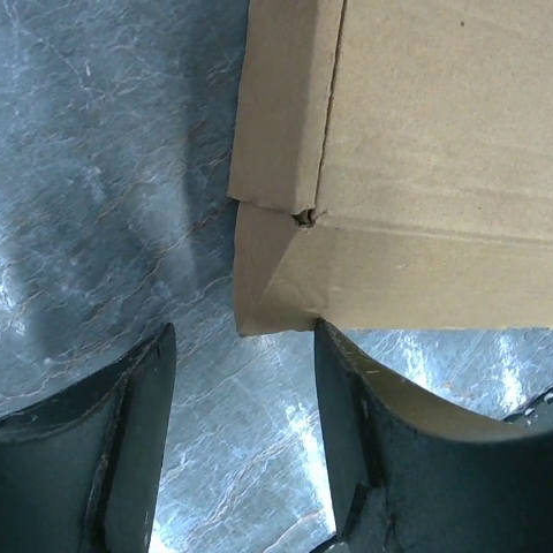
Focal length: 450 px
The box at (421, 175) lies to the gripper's right.
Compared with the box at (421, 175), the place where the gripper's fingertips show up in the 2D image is lower.
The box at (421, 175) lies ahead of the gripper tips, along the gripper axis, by 1.4 cm.
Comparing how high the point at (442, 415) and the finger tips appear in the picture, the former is lower.
